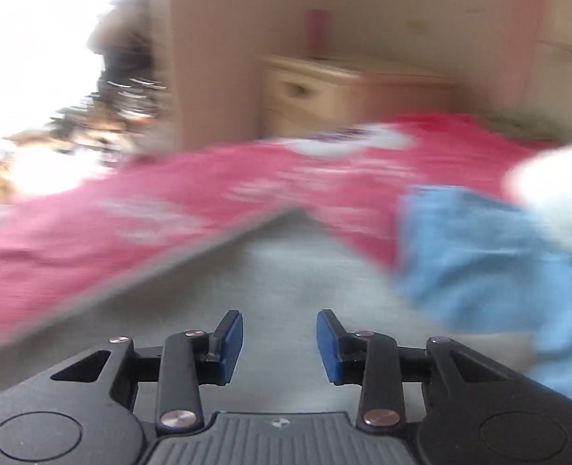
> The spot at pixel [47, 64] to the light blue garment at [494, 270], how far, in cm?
Approximately 286.5 cm.
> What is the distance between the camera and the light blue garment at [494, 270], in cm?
Approximately 21.0 cm.
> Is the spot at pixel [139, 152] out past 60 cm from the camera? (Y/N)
Y.
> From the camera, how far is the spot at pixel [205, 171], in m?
Approximately 0.401 m.
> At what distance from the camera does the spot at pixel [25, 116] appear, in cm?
Approximately 202.6 cm.
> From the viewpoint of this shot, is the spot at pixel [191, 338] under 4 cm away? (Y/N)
N.
